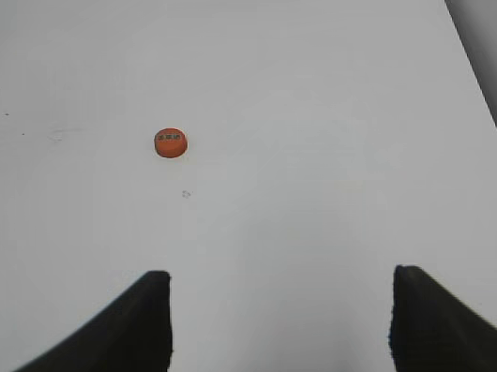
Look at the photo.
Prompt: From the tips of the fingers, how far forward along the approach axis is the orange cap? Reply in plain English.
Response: Looking down the gripper's axis, the fingertips are behind the orange cap by 31.1 cm.

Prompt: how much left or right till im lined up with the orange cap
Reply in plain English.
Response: The lateral offset of the orange cap from the gripper fingertips is 9.8 cm left.

